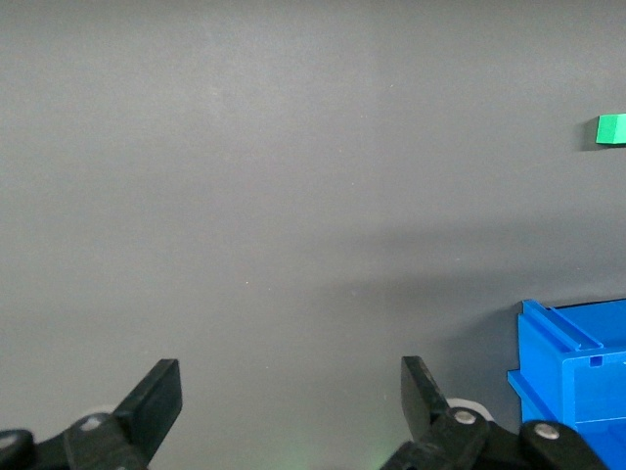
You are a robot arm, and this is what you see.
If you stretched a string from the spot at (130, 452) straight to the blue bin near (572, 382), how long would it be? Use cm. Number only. 49.9
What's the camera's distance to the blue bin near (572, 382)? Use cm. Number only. 43.5
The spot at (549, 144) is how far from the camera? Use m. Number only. 0.497
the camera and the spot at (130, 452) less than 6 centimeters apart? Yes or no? no
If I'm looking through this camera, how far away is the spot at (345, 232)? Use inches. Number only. 21.2
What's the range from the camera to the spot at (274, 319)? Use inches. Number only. 22.6
